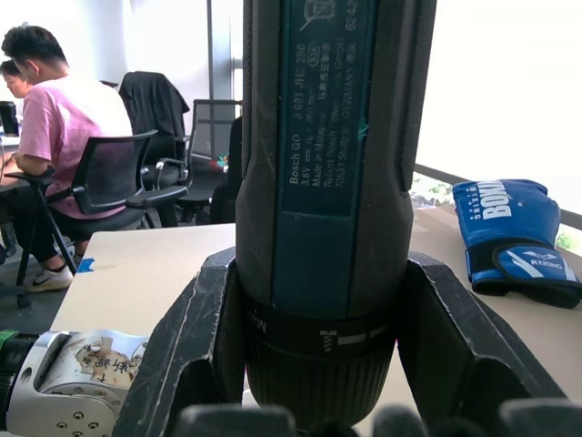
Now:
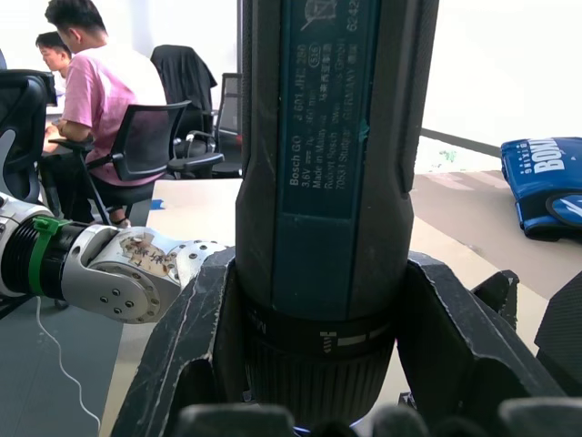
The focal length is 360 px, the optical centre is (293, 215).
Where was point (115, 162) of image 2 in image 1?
[76, 195]
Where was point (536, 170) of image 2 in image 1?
[485, 216]
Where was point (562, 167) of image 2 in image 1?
[509, 213]
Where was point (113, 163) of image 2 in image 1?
[74, 196]
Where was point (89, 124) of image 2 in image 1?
[48, 157]
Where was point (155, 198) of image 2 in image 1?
[86, 256]
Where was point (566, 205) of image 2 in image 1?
[512, 257]
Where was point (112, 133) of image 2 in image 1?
[73, 165]
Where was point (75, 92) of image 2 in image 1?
[31, 125]
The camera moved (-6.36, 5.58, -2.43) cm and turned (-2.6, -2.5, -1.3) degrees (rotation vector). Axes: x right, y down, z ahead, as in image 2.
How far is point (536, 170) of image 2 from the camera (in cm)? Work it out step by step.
Same point in image 1: (485, 216)
Lens distortion: small
With the camera's turn undone = (485, 216) rotated by (2.6, 2.5, 1.3) degrees = (506, 204)
Parallax in y = 204 - 170 = 34 px
Pixels from centre = 204 - 215 = -11 px
Depth = (focal length × move down - pixels from centre × move ahead) / parallax = (360 × 5.58 - (-11) × (-2.43)) / 34 = (2008.8 - 26.73) / 34 = 1982.07 / 34 = 58.3 cm
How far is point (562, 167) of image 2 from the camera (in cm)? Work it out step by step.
Same point in image 1: (509, 213)
Lens distortion: small
With the camera's turn undone = (509, 213) rotated by (2.6, 2.5, 1.3) degrees = (531, 202)
Parallax in y = 202 - 167 = 35 px
Pixels from centre = 202 - 215 = -13 px
Depth = (focal length × move down - pixels from centre × move ahead) / parallax = (360 × 5.58 - (-13) × (-2.43)) / 35 = (2008.8 - 31.59) / 35 = 1977.21 / 35 = 56.5 cm
